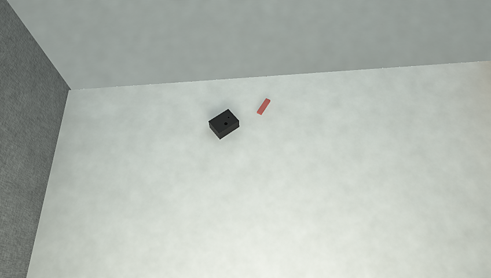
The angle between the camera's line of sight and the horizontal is 60 degrees.
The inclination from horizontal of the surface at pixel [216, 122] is 0 degrees.
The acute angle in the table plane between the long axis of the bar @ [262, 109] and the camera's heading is 31 degrees.
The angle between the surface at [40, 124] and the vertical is 0 degrees.
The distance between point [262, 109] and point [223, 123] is 141 mm.
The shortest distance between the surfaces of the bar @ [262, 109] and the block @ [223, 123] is 75 mm.
